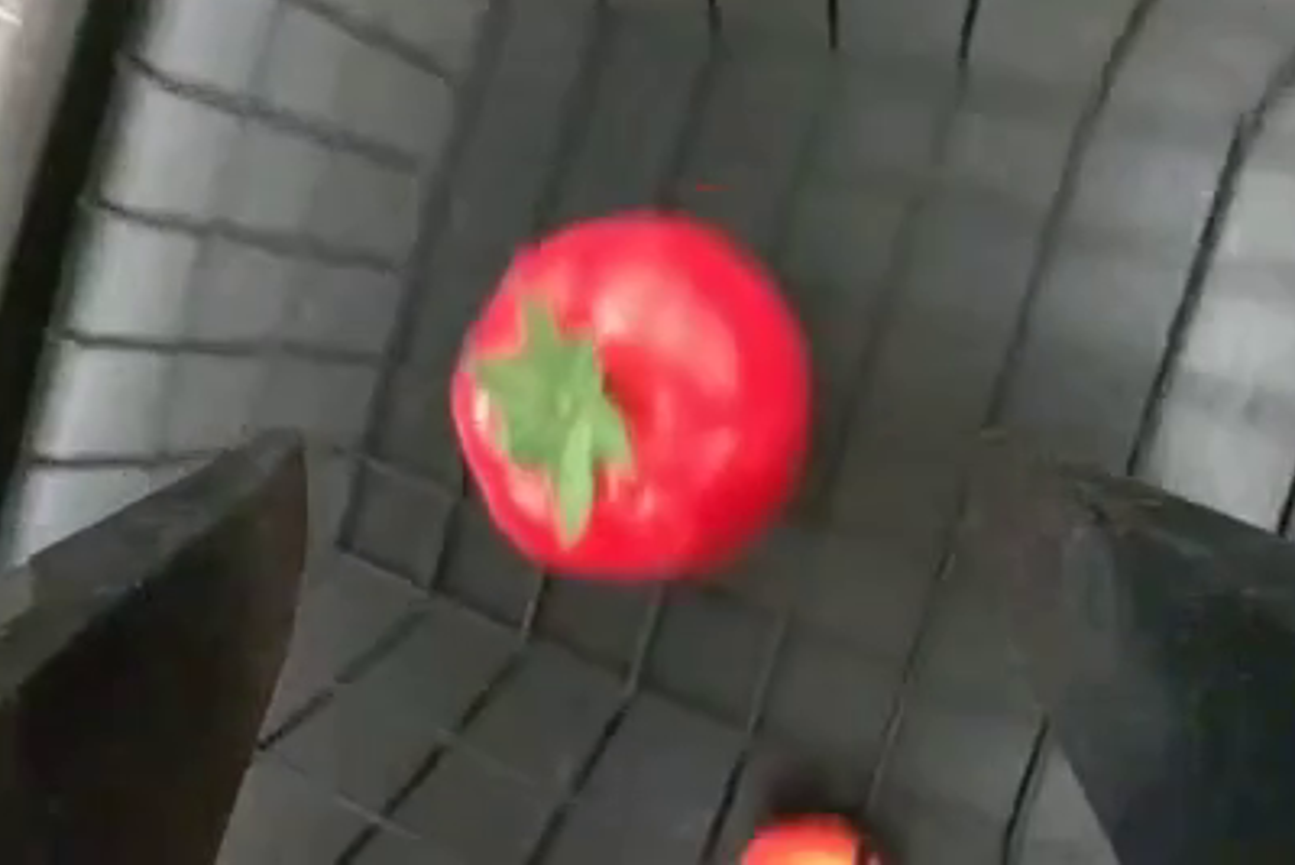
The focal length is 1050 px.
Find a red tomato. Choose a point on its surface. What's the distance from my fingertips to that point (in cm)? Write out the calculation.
Where the fingertips would meet: pixel (647, 475), depth ≈ 11.0 cm
Red tomato: pixel (636, 393), depth ≈ 18.1 cm
Ahead = object depth − fingertip depth = 18.1 − 11.0 = 7.1 cm
Right of the fingertips ≈ 0.5 cm
Down from the fingertips ≈ -0.2 cm
Total distance = √(ahead² + right² + down²) = √(7.1² + 0.5² + (-0.2)²) = 7.1 cm
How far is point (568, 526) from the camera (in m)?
0.183
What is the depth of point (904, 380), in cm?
22.5
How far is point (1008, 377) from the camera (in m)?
0.218
